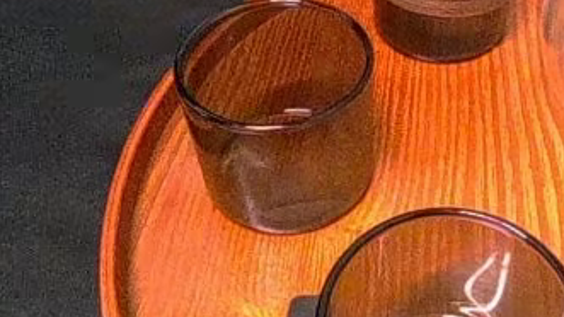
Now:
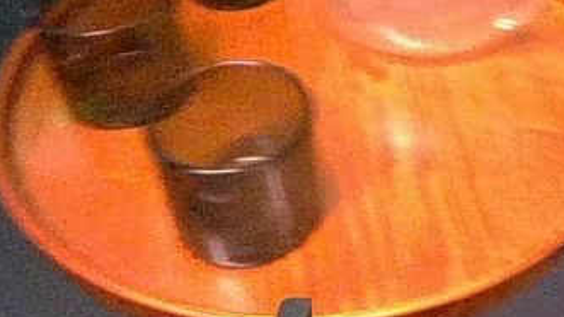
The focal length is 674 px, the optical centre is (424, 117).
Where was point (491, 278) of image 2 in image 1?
out of view
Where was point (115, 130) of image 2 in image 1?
[261, 235]
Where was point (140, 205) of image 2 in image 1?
out of view
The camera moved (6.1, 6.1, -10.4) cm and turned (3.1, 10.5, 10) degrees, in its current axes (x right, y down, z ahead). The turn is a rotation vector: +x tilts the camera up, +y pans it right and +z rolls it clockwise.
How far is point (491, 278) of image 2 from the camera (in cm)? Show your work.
Match in image 1: out of view, so can't triangulate
Depth by eye ≈ 25.9 cm
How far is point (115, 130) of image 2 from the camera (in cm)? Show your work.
Match in image 1: (261, 235)
Lens distortion: small
Without the rotation = (261, 235) rotated by (-3.1, -10.5, -10) degrees = (149, 321)
Shift in y = 321 − 130 = 191 px
Pixels from centre = 321 − 117 = 204 px
Depth = (focal length × move down − pixels from centre × move ahead) ÷ shift = (674 × 6.1 − 204 × (-10.4)) ÷ 191 = (4111.4 − (-2121.6)) ÷ 191 = 6233 ÷ 191 = 32.6 cm
